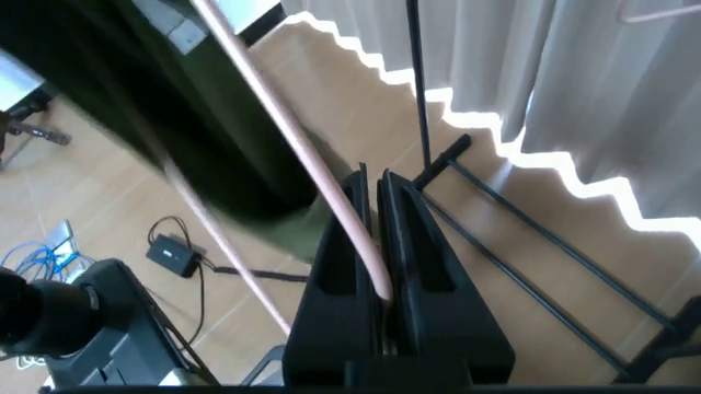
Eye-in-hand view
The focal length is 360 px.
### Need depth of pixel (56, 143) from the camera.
~191.1 cm

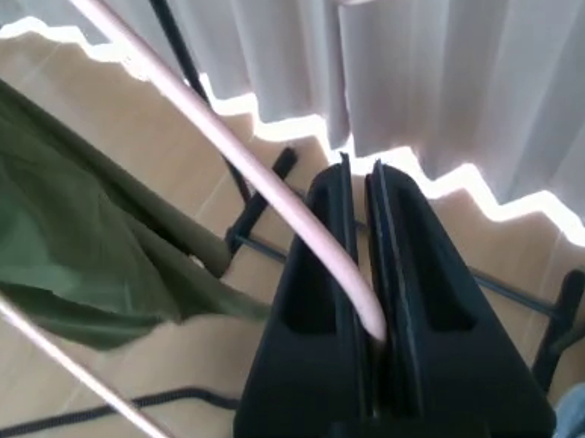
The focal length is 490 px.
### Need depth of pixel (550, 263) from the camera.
~102.4 cm

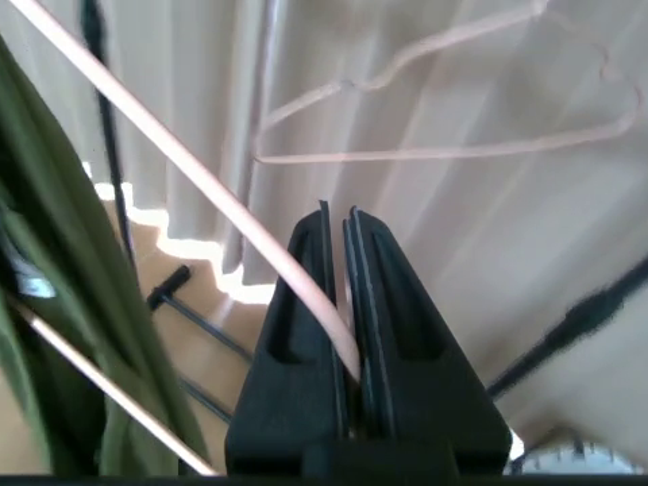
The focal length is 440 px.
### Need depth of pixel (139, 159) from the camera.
~112.0 cm

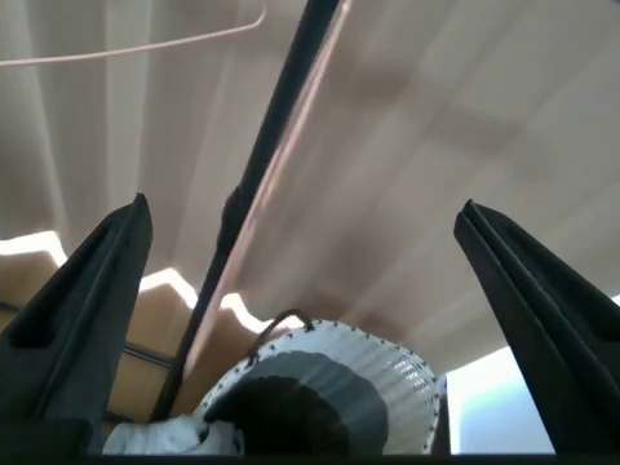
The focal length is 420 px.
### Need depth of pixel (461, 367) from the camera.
~120.1 cm

